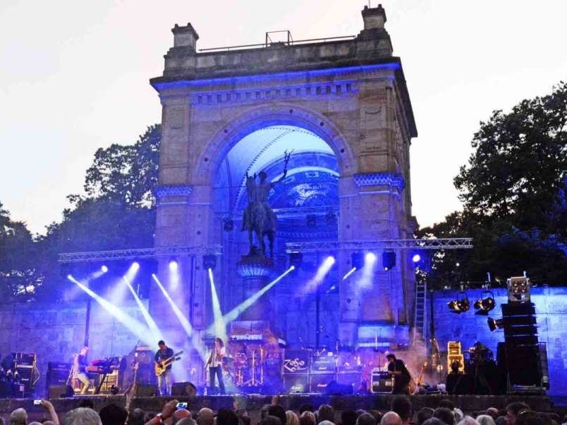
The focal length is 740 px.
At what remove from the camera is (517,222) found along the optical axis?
38500mm

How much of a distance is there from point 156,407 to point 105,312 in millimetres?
16826

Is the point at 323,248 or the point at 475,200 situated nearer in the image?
the point at 323,248

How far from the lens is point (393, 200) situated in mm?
27891

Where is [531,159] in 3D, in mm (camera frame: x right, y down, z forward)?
(13120, -2797, 39219)

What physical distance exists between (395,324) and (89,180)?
2673 cm

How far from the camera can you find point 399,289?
27.3 metres

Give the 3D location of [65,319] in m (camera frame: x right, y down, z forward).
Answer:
(-9.36, 4.61, 31.81)

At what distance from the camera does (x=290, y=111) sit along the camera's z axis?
29.6m

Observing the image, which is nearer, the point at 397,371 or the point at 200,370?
the point at 397,371

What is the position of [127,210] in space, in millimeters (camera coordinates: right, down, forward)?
(-9140, -146, 43500)

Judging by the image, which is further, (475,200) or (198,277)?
(475,200)

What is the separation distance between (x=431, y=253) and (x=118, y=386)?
77.2ft

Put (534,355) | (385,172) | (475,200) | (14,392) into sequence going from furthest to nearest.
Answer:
(475,200)
(385,172)
(14,392)
(534,355)

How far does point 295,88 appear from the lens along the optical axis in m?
29.6

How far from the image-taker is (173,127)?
30.4 meters

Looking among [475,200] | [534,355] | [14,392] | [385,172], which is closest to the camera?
[534,355]

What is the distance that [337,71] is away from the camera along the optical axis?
29.0 meters

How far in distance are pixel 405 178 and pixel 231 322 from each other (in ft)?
36.7

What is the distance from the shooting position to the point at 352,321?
88.6 feet

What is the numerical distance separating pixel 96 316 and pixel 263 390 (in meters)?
9.52

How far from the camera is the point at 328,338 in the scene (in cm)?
3375

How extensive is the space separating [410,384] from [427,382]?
533 cm
